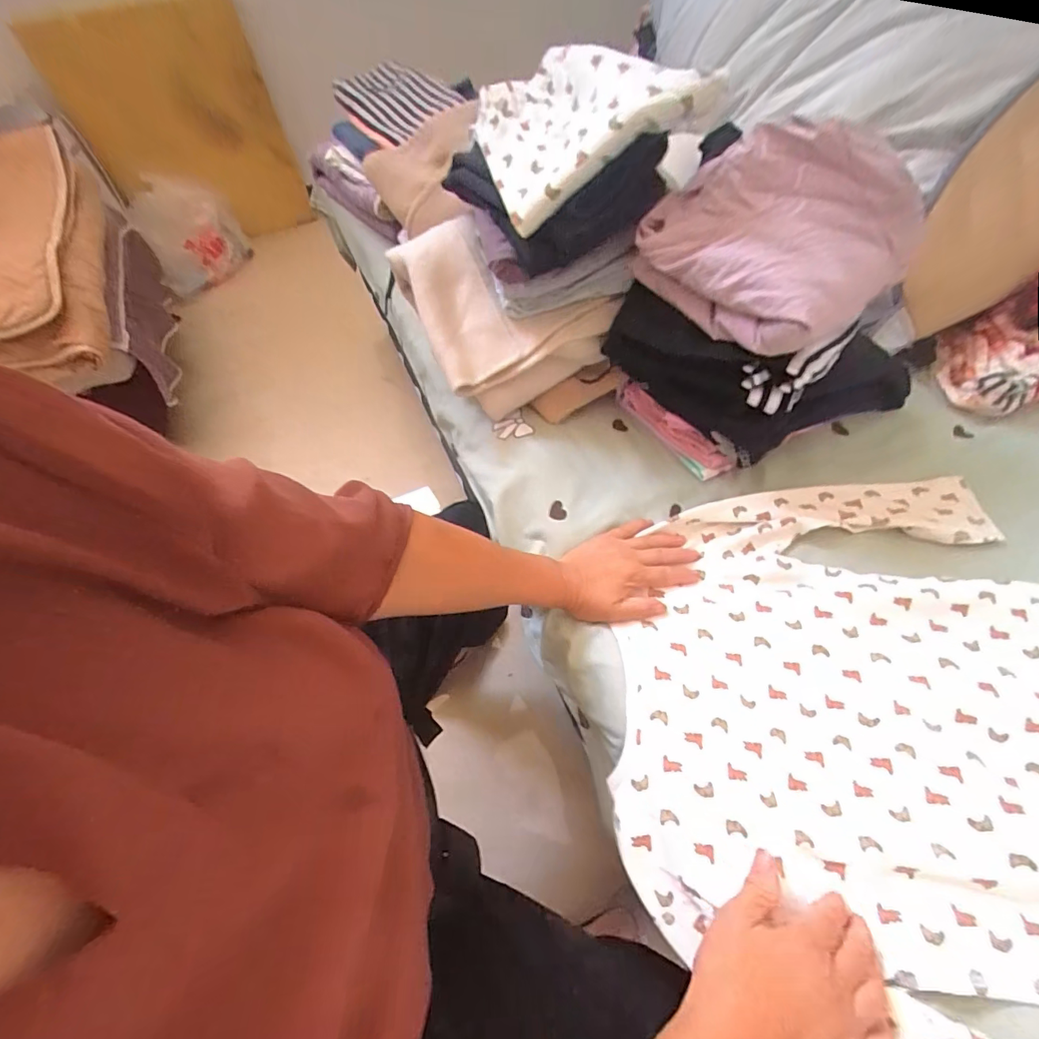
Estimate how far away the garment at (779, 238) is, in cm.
46.1
